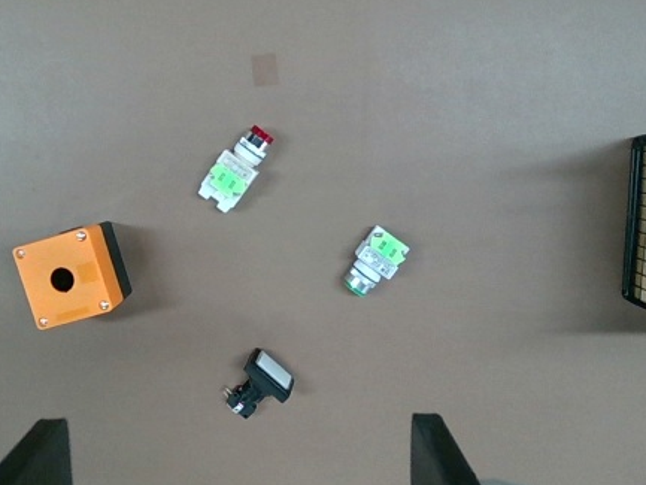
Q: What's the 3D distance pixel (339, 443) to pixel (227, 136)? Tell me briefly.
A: Somewhere around 325 mm.
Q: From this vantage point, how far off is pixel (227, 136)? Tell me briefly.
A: 540 mm or so.
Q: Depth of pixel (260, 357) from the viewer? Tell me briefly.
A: 553 mm or so.
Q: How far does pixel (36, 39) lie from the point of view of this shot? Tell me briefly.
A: Roughly 516 mm.
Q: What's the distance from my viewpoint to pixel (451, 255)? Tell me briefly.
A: About 568 mm from the camera.
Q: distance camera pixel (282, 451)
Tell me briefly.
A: Somewhere near 594 mm.
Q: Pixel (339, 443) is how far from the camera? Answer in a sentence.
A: The depth is 595 mm.
